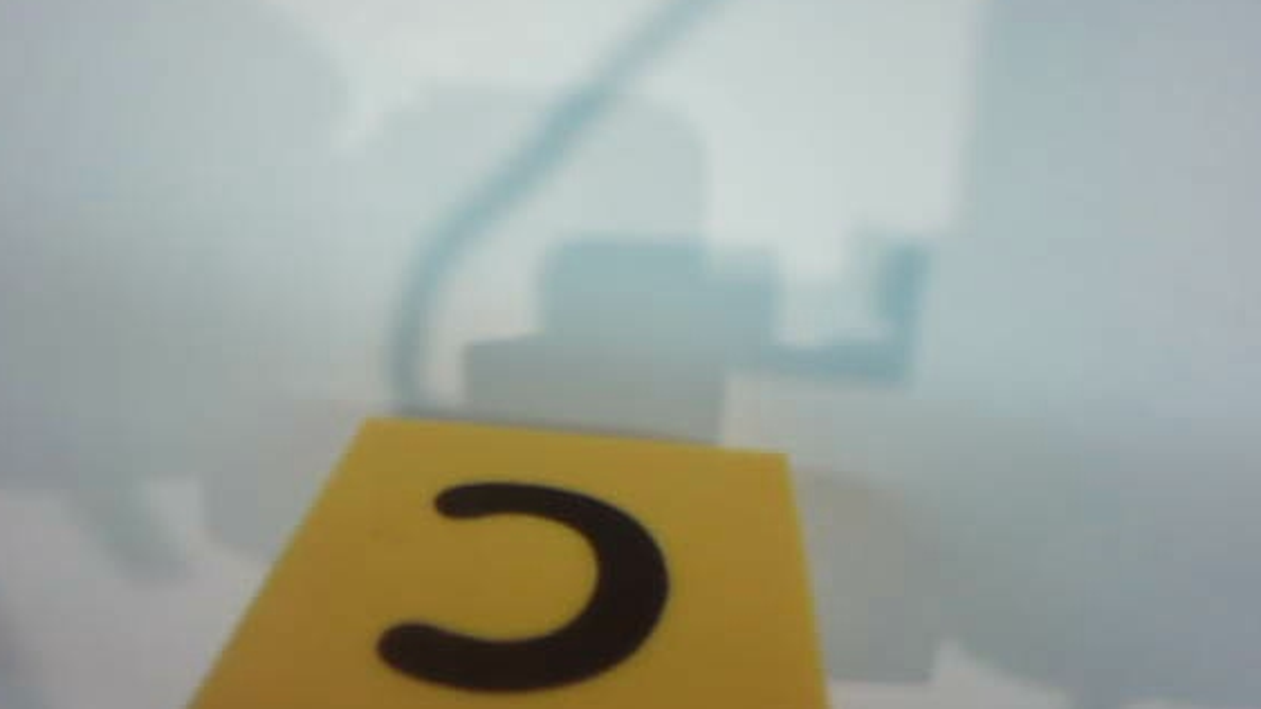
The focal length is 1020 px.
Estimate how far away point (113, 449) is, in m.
0.15
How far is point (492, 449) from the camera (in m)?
0.11
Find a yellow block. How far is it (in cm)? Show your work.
Position in the image: (514, 701)
Endpoints: (207, 679), (822, 679)
Size in pixels = 822 − 207 = 615 px
Real size ≈ 4.9 cm
Distance from the camera = focal length × real size ÷ size in pixels = 1020 × 4.9 ÷ 615 = 8.1 cm
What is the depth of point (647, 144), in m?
0.12
